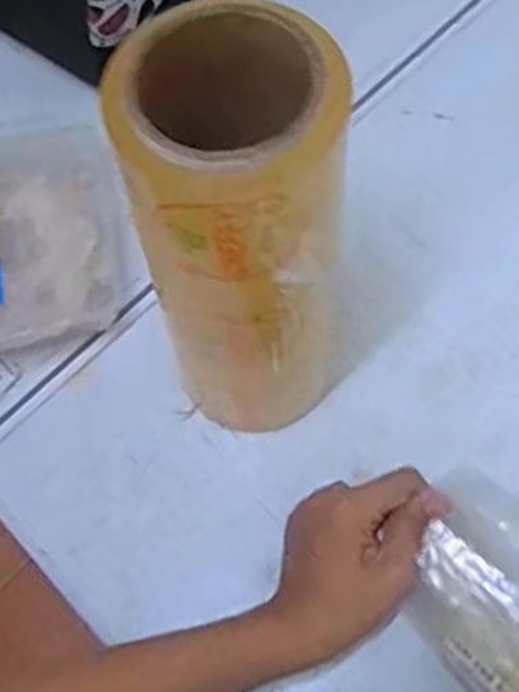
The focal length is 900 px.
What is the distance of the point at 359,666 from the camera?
60.2 cm

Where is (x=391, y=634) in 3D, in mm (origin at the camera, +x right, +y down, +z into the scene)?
(82, 177, 602)

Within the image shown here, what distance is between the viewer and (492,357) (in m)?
0.655

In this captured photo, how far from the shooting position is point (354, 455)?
2.068 feet

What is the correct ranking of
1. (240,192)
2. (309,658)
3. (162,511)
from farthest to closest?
1. (162,511)
2. (309,658)
3. (240,192)

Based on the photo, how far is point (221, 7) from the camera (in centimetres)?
38.2

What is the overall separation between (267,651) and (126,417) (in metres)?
0.199

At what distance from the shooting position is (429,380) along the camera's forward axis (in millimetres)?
646

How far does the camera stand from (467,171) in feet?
2.353

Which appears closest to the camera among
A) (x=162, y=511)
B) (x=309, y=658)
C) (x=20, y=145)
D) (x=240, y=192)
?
(x=240, y=192)

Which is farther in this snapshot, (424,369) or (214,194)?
(424,369)

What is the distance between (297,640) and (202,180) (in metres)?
0.278

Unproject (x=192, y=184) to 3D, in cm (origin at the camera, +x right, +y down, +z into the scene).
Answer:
(-2.8, -6.7, 36.9)

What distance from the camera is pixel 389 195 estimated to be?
696mm

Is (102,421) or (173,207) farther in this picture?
(102,421)

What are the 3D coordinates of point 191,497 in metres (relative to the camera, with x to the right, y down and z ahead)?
(-0.046, 0.099, 0.629)

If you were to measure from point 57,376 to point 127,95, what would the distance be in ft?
1.093

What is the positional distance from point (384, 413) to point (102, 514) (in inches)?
7.95

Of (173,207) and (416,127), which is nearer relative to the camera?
(173,207)

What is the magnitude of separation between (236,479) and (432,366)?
6.21 inches

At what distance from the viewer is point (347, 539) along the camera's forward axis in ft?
1.784

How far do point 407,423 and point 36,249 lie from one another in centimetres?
29.1

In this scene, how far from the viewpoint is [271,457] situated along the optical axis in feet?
2.081
